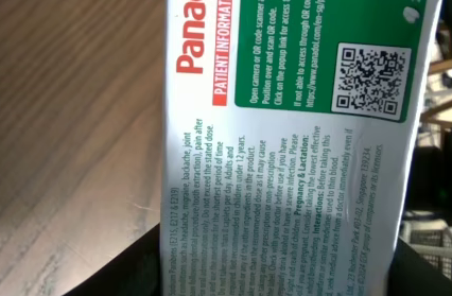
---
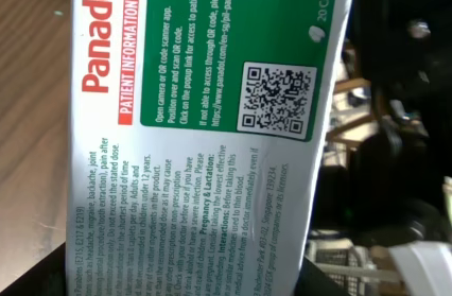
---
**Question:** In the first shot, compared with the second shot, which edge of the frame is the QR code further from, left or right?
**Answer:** left

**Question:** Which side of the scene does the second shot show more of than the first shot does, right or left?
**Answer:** right

